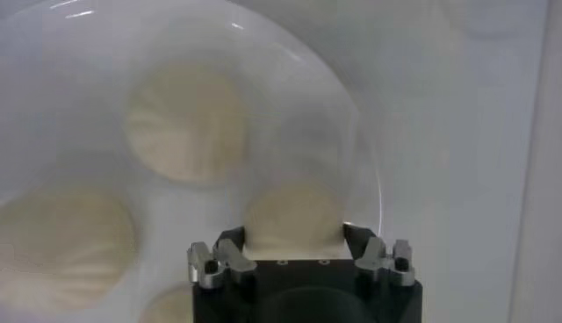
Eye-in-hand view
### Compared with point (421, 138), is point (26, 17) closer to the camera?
yes

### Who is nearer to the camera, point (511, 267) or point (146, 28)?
Going with point (146, 28).

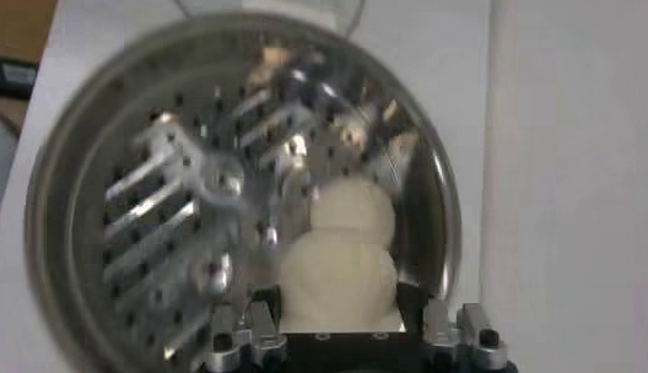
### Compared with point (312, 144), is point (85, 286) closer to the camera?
yes

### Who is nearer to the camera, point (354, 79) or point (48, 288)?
Going with point (48, 288).

